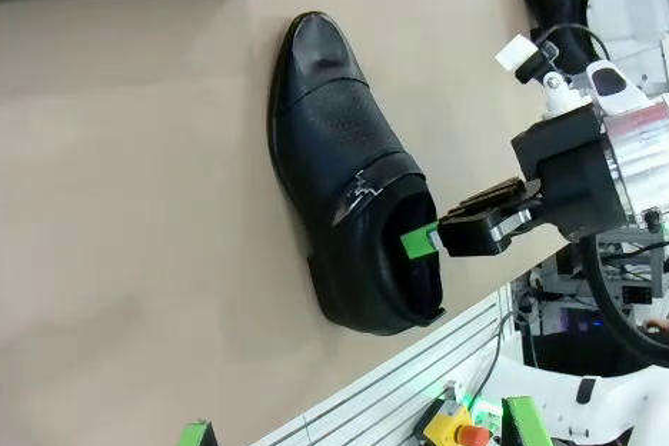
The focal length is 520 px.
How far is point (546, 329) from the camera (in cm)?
289.5
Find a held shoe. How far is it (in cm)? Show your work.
Position in the image: (352, 212)
Opposite edges: (286, 195), (408, 154)
Span in the image = √((408 - 286)² + (195 - 154)²) = 129 px
Physical span ≈ 10.3 cm
Distance from the camera = focal length × physical span / span in the image = 520 × 10.3 / 129 = 41.5 cm
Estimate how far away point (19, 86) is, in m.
0.261
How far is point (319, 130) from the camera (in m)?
0.388
